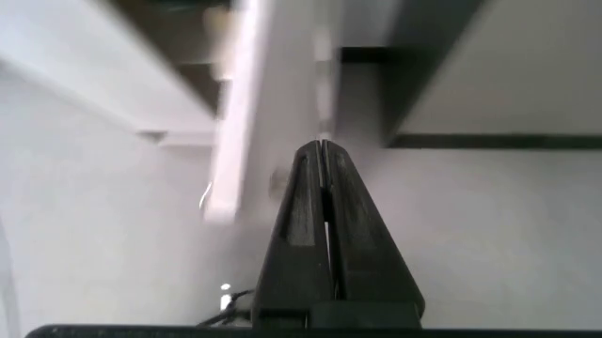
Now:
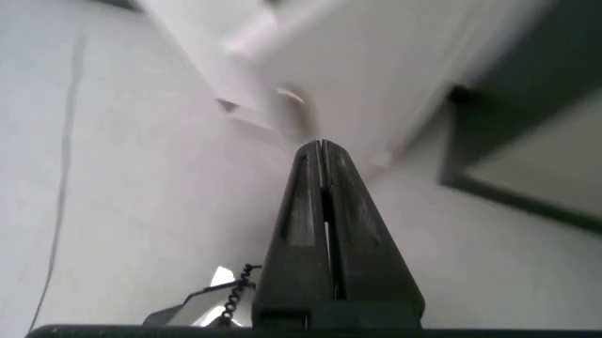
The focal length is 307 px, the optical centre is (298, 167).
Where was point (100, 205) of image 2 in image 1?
[48, 279]
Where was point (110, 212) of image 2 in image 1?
[62, 283]
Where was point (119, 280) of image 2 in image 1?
out of view
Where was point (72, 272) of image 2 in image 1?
out of view
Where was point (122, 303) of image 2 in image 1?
out of view
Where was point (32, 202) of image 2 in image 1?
out of view
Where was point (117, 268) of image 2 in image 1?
hidden
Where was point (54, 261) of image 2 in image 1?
out of view
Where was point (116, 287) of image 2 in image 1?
out of view
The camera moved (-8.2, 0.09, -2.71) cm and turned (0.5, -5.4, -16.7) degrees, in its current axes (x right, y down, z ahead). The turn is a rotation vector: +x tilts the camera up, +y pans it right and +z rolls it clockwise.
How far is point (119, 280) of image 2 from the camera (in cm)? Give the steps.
Match in image 1: out of view, so can't triangulate
Depth ≈ 100.8 cm
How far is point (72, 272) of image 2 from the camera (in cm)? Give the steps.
Match in image 1: out of view, so can't triangulate
Depth ≈ 102.6 cm
